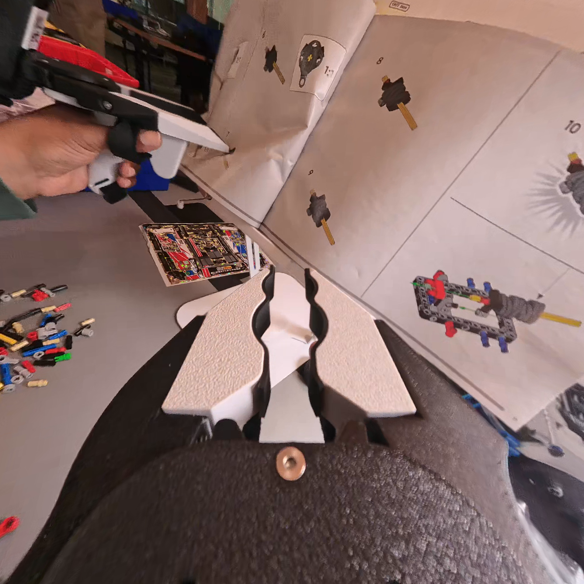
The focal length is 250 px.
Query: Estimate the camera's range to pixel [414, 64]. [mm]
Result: 173 mm.
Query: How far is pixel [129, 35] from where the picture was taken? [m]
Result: 2.533 m.
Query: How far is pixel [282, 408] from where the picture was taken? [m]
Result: 0.292 m.
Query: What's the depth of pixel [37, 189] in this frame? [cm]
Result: 23.7 cm.
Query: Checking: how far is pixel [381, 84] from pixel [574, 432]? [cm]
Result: 37.2 cm.
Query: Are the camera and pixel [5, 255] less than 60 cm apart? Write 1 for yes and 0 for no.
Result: 1
